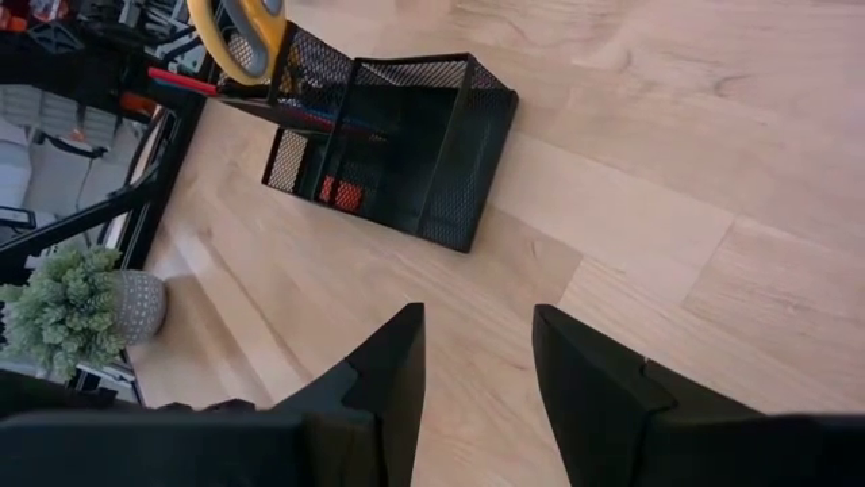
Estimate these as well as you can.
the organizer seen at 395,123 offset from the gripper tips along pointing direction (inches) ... 9.7
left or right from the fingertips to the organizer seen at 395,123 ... left
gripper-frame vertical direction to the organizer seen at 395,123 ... up
